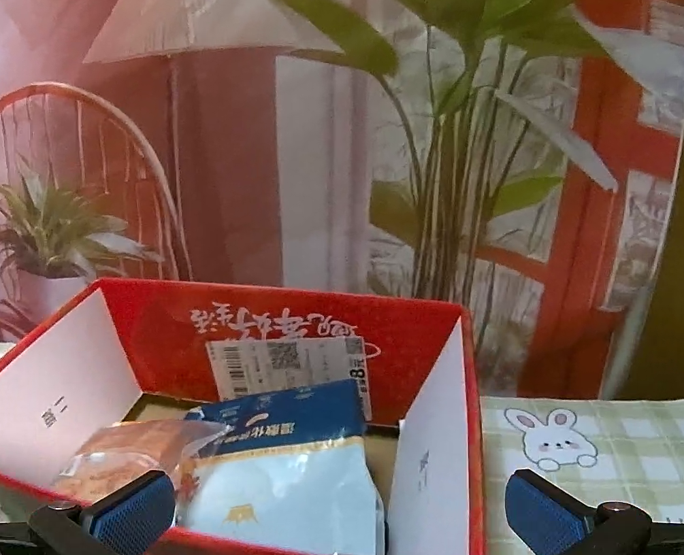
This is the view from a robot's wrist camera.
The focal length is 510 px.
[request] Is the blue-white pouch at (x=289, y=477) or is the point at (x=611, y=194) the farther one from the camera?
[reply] The point at (x=611, y=194) is the farther one.
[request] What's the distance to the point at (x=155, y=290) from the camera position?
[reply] 15.8 inches.
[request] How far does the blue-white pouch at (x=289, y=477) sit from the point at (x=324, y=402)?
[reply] The distance is about 2.6 inches.
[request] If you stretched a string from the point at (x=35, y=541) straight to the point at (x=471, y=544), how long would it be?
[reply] Estimated: 6.3 inches.
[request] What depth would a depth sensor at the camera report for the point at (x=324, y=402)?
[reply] Close to 13.4 inches.
